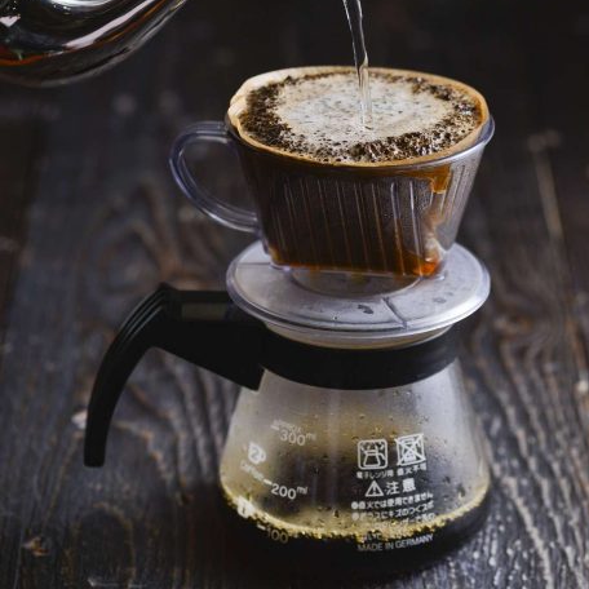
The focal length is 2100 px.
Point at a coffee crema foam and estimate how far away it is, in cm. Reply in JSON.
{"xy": [339, 124], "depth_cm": 82.3}
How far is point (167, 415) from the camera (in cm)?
95.4
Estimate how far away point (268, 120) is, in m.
0.82
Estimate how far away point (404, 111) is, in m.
0.83
